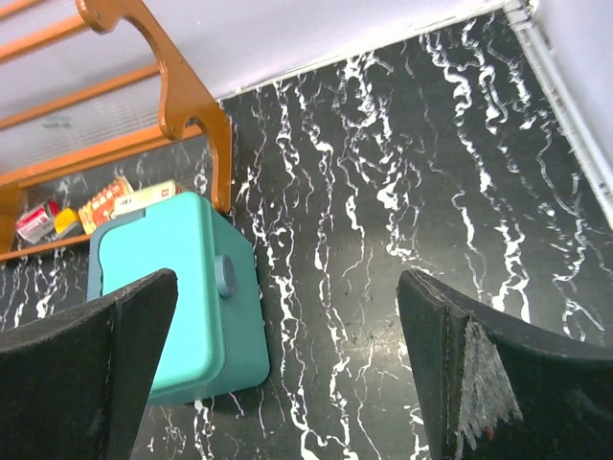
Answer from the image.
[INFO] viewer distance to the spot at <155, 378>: 0.345m
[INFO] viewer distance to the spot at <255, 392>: 0.470m
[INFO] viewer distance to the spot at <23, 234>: 0.684m
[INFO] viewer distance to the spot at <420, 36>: 0.618m
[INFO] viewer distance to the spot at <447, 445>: 0.101m
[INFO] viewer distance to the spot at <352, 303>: 0.477m
